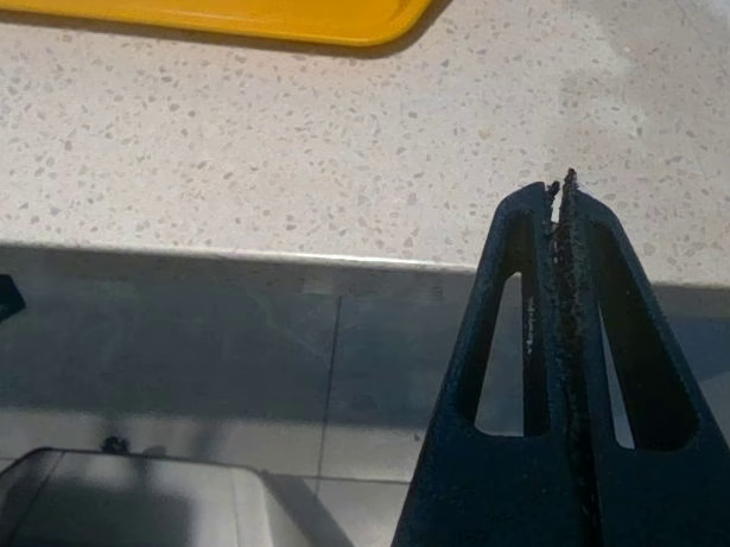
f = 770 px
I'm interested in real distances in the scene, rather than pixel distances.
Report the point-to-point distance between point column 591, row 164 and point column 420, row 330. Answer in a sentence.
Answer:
Point column 591, row 164 and point column 420, row 330 are 91.8 centimeters apart.
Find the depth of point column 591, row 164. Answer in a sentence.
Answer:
Point column 591, row 164 sits 29.9 centimeters from the camera.
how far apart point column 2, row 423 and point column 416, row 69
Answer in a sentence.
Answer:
The distance separating point column 2, row 423 and point column 416, row 69 is roughly 106.8 centimeters.
